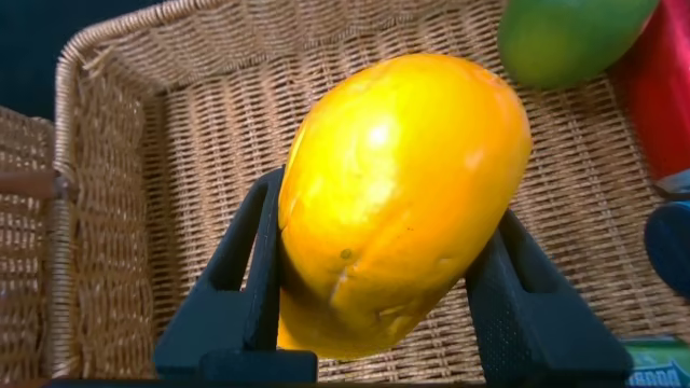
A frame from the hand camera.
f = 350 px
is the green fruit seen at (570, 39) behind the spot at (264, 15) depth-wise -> no
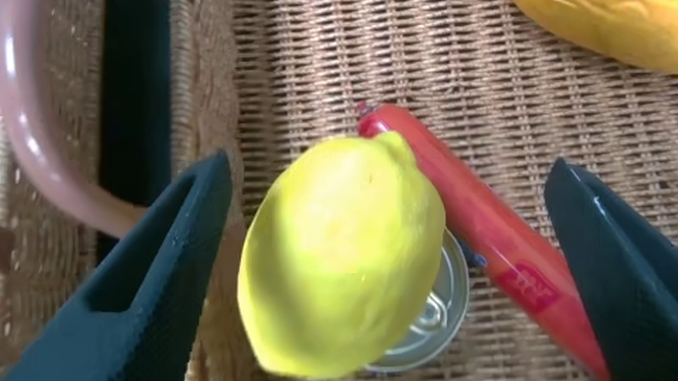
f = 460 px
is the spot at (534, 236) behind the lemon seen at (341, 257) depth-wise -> yes
